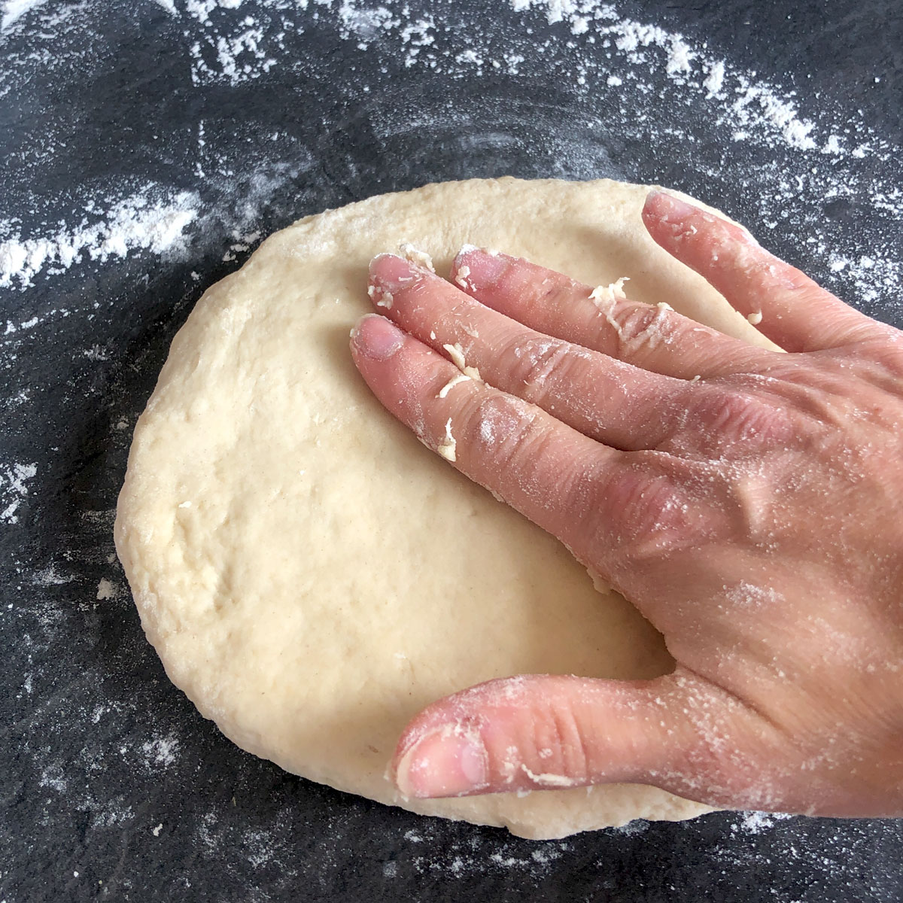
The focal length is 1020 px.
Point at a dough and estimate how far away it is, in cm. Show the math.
Pixel: (369, 513)
Edges: (346, 788), (400, 197)
Size in pixels = √((400 - 346)² + (788 - 197)²) = 593 px
Real size ≈ 15.5 cm
Distance = focal length × real size / size in pixels = 1020 × 15.5 / 593 = 26.7 cm
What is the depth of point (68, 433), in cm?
32.9
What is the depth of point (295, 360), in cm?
28.0
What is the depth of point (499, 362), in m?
0.260
